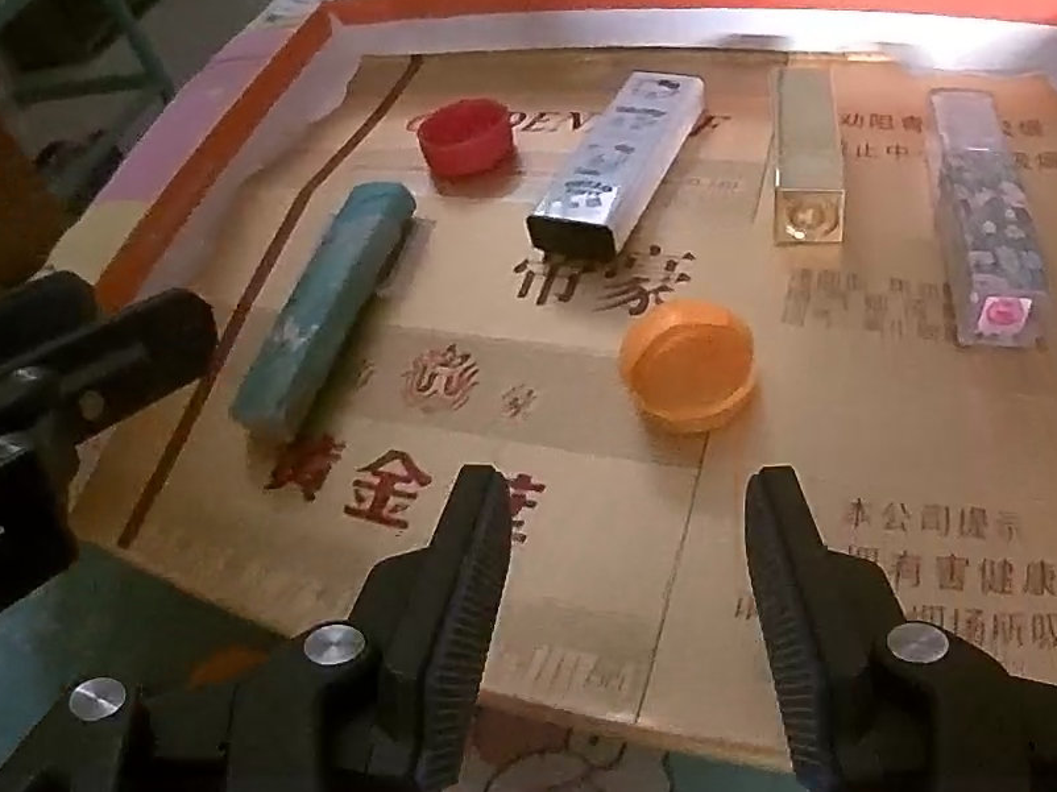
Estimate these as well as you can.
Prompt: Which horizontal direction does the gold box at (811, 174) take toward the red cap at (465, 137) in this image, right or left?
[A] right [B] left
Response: B

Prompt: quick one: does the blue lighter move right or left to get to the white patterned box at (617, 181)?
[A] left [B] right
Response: B

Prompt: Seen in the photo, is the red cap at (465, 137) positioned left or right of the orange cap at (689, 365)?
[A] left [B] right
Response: A

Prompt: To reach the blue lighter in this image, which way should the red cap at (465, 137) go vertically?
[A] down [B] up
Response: A

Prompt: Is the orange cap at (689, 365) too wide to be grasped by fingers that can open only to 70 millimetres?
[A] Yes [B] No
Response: B

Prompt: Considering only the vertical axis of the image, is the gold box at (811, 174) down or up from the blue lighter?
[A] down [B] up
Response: B

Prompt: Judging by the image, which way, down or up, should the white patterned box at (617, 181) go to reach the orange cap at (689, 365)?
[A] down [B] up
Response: A

